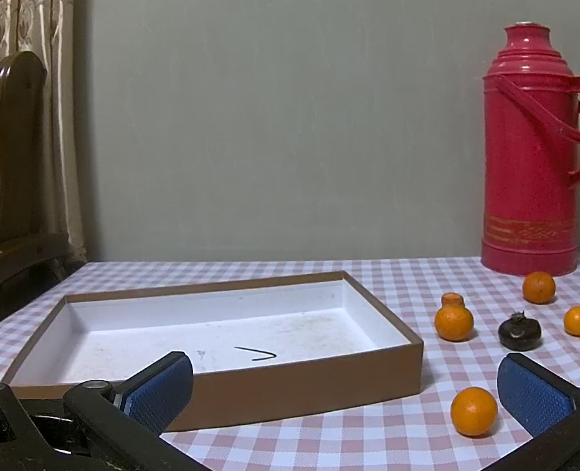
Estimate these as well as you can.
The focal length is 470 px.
Is the spot at pixel (x=124, y=266) or the spot at pixel (x=527, y=141) the nearer one?
The spot at pixel (x=527, y=141).
Guess how far the spot at pixel (x=493, y=163) is from the lens. Measure in cm.
Around 62.9 centimeters.
The spot at pixel (x=39, y=270) and the spot at pixel (x=295, y=326): which is further from the camera?
The spot at pixel (x=39, y=270).
Camera distance of the spot at pixel (x=459, y=280)? Measure in cm.
Around 61.4 centimeters.
Less than 160 centimeters between the lens and the spot at pixel (x=352, y=5)?
Yep.
